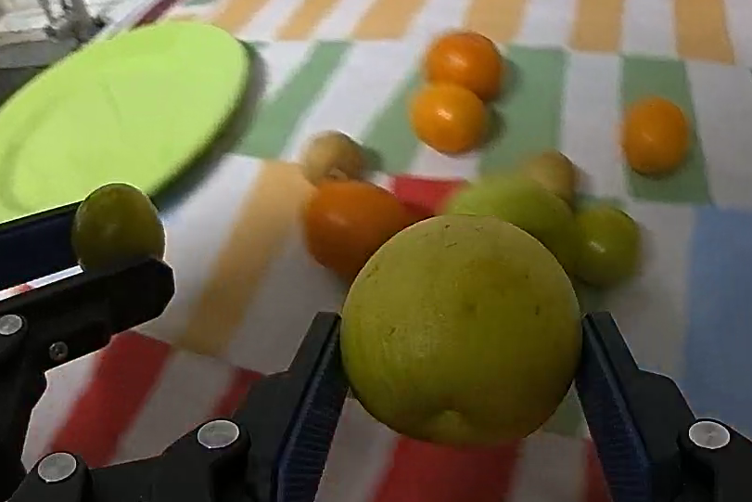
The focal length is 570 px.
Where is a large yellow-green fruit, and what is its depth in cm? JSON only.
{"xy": [461, 326], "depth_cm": 9.5}
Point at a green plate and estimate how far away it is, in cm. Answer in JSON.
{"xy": [131, 108], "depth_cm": 32.6}
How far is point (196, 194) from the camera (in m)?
0.269
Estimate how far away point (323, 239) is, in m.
0.208
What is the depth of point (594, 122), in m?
0.281
